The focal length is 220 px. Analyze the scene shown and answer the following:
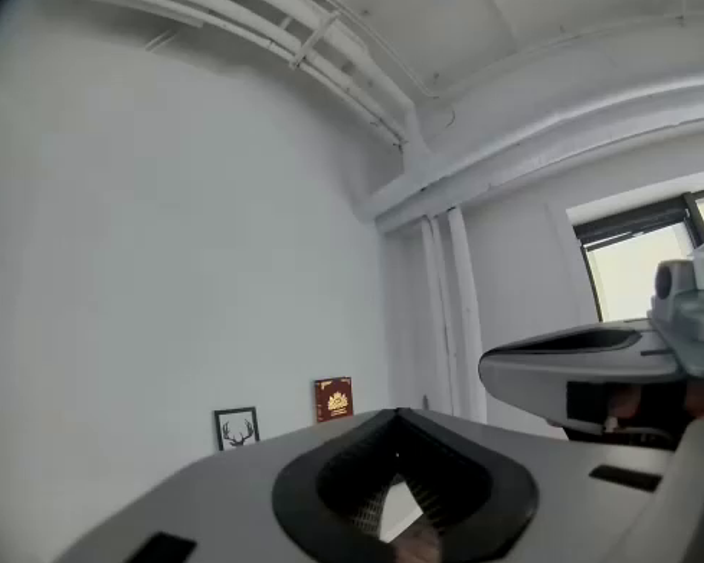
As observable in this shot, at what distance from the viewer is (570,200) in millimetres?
854

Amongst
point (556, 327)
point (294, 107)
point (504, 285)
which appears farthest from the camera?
point (294, 107)

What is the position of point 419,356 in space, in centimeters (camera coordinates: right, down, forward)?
(47.9, 54.2, 145.2)

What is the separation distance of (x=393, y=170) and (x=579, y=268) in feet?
5.691

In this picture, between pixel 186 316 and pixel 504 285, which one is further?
pixel 504 285

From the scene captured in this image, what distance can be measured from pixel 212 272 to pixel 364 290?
32.66 inches

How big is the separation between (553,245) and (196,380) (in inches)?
71.17

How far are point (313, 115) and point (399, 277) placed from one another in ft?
4.454

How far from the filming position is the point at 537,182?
3.317 feet

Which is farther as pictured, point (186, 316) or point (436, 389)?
point (436, 389)

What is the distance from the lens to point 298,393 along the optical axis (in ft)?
2.996

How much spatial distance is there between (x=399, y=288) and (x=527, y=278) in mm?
866

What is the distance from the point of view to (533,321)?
3.063 ft

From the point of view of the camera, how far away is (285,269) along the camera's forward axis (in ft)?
3.400

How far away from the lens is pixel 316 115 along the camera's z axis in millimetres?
1415

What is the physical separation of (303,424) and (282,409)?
0.406 ft

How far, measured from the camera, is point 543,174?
3.149ft

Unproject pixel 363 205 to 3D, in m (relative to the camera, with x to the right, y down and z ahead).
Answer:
(0.067, -0.497, 1.383)

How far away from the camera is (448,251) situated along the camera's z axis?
1278mm

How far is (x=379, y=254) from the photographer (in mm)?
1510

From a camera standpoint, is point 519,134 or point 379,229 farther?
point 379,229

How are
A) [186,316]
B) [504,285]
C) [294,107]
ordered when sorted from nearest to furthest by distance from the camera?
[186,316]
[504,285]
[294,107]

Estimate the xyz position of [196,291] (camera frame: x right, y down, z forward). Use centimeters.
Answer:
(-59.5, 3.1, 76.5)
